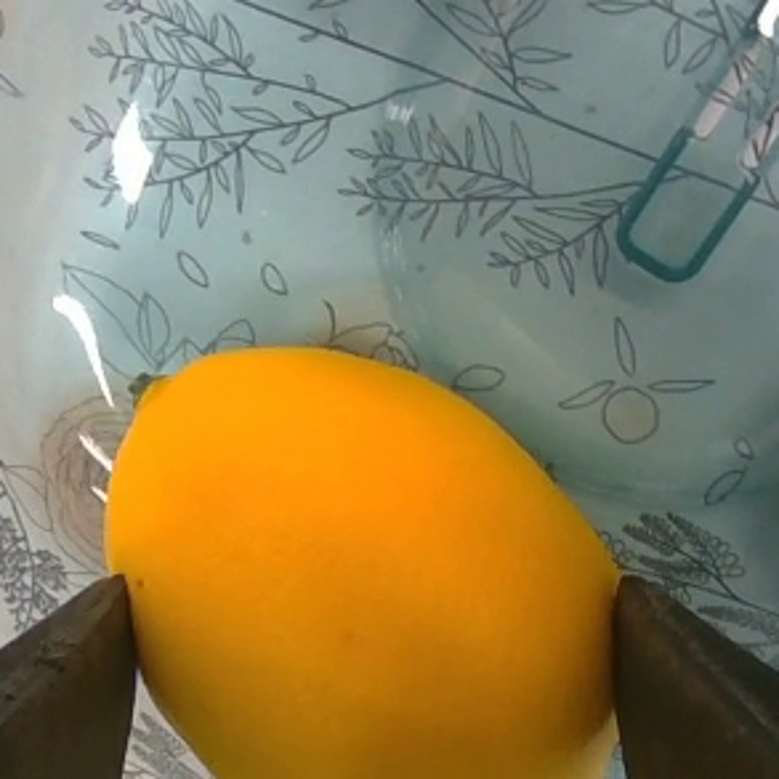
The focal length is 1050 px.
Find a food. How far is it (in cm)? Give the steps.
Pixel: (373, 594)
Edge pixels: (131, 605), (609, 620)
Size in the image = √((609 - 131)² + (620 - 605)²) = 478 px
True size ≈ 6.4 cm
Distance from the camera = focal length · true size / size in the image = 1050 · 6.4 / 478 = 14.1 cm
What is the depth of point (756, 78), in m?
0.149
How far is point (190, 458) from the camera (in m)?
0.138
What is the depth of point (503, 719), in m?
0.130
